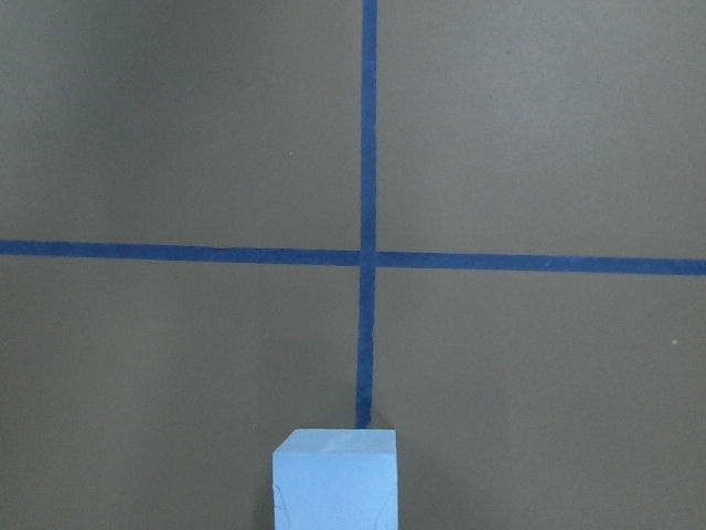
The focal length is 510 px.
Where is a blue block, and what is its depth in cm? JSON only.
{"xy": [334, 475], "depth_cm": 23.7}
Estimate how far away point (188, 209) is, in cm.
32.6
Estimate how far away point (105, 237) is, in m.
0.327
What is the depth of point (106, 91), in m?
0.342
